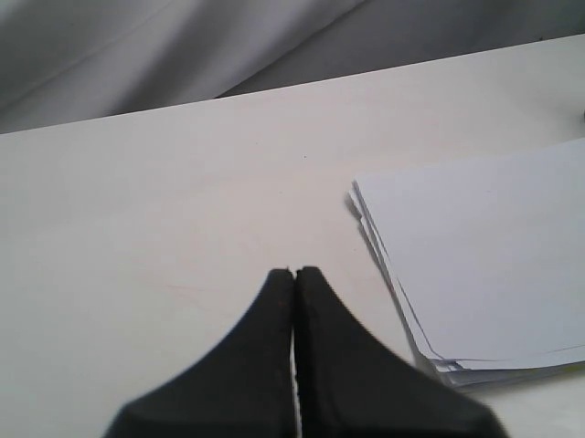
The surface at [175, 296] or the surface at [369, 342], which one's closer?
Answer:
The closer one is the surface at [369, 342].
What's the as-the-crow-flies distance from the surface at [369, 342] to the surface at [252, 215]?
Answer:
About 14.0 inches.
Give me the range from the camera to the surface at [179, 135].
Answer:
I'd say 22.9 inches.
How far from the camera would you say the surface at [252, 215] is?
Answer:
Estimated at 17.0 inches.
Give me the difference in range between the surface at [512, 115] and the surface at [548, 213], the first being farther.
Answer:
5.8 inches farther.
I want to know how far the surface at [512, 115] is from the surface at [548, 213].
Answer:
~7.4 inches
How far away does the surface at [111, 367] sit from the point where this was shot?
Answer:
Its depth is about 12.4 inches.
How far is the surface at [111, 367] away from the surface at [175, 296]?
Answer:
Just about 2.7 inches.
